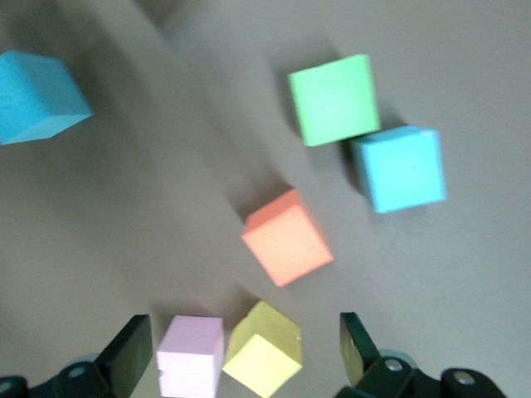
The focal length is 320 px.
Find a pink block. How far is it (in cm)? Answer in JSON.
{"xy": [191, 351], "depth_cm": 32.9}
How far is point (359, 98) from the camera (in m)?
0.257
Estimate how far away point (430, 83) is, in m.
0.303
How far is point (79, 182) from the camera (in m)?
0.350
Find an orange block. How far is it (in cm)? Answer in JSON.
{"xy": [283, 236], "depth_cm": 29.1}
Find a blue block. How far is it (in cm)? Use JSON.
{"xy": [43, 103], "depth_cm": 27.2}
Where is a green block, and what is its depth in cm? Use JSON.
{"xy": [334, 99], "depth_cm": 25.9}
